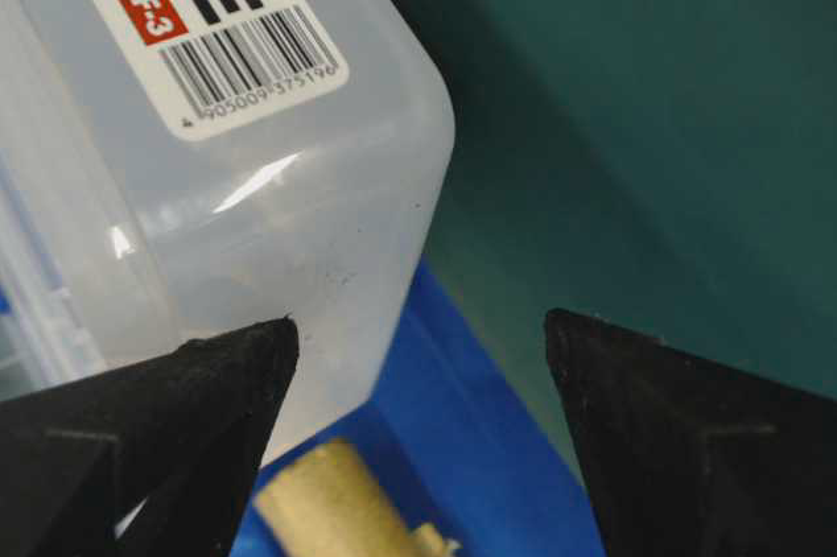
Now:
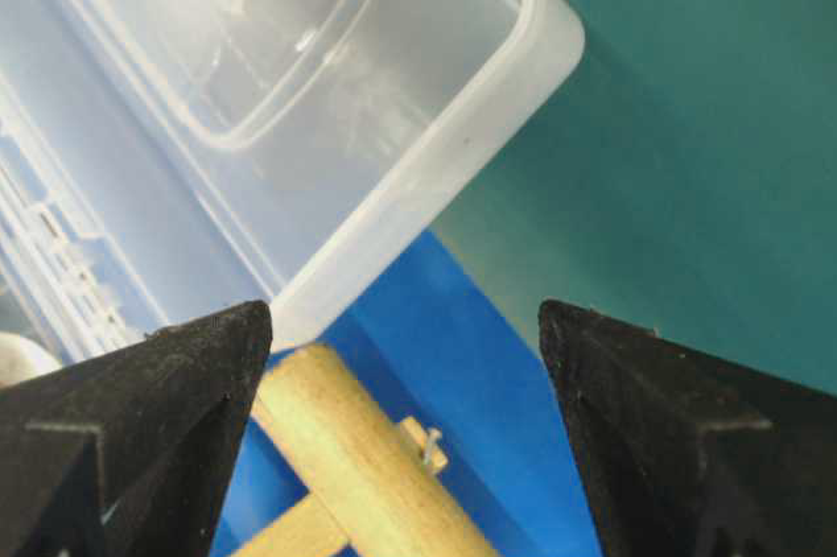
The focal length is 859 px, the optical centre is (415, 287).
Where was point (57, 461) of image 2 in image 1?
on the gripper
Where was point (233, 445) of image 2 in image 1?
on the gripper
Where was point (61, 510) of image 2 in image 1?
on the gripper
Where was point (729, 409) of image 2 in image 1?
on the gripper
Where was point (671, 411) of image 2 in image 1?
on the gripper
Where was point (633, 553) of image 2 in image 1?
on the gripper
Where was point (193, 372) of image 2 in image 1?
on the gripper
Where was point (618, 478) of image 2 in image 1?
on the gripper
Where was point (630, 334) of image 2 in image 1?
on the gripper
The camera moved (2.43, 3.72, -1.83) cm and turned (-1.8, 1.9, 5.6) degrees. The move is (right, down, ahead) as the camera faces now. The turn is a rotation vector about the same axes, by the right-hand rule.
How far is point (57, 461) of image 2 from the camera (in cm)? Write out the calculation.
In image 1: it moves with the camera, so can't triangulate
Depth by eye ≈ 8.3 cm
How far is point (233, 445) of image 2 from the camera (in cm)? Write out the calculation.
In image 1: it moves with the camera, so can't triangulate
Depth by eye ≈ 13.6 cm
